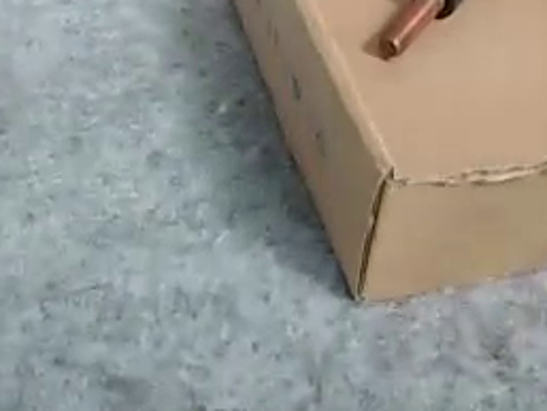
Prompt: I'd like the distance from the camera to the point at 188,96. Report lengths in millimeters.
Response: 317 mm

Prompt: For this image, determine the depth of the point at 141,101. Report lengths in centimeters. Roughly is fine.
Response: 31 cm

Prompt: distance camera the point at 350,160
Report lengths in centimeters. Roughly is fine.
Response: 25 cm

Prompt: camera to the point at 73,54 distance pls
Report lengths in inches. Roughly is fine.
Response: 13 in

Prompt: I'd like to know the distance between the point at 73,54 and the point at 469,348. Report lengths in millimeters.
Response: 166 mm

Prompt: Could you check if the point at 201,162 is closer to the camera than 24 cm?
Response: no

